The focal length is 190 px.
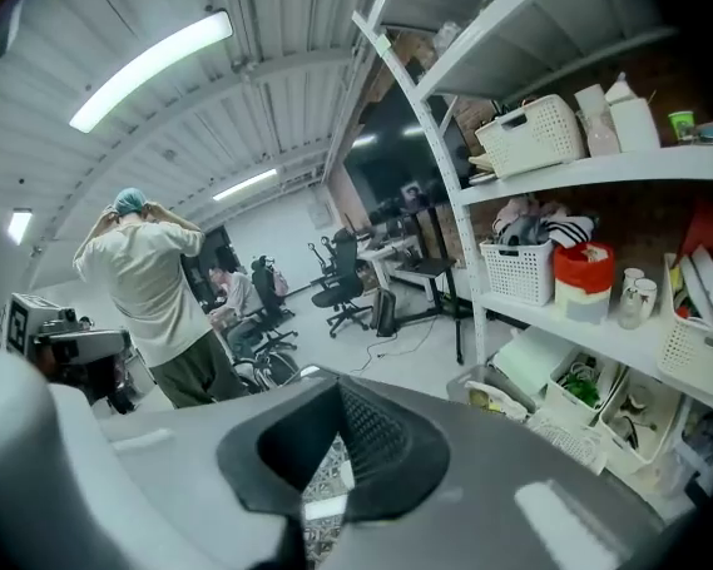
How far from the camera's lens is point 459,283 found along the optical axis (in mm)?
1760

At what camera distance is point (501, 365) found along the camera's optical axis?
737mm

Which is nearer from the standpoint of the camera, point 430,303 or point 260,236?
point 430,303

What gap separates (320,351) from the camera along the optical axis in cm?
199.2

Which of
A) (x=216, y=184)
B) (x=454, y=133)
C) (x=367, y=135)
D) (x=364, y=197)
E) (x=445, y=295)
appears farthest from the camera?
(x=216, y=184)

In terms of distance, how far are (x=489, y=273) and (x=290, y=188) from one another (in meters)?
4.715

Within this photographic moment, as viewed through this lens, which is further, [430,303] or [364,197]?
[430,303]

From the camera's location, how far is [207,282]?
4317 mm

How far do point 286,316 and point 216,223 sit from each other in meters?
2.983

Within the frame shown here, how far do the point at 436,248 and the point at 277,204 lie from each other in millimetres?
4117

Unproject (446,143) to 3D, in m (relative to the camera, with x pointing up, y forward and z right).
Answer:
(0.639, 0.703, 0.422)

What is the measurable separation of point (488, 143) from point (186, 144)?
2.920 meters

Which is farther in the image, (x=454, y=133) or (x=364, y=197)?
(x=364, y=197)

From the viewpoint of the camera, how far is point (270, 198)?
4103 mm

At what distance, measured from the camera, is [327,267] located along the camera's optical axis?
422.6cm

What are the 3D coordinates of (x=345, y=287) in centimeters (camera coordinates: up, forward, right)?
(-2.8, 207.4, -12.3)

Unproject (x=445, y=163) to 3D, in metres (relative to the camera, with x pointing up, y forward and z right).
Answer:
(0.442, 0.594, 0.333)

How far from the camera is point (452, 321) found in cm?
160.9

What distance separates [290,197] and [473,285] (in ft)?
15.755

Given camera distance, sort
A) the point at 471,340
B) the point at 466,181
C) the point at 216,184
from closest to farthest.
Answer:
the point at 466,181 → the point at 471,340 → the point at 216,184

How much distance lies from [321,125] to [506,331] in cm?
366.0

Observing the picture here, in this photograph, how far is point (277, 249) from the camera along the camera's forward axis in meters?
4.557

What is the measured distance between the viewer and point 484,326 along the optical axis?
0.793 metres
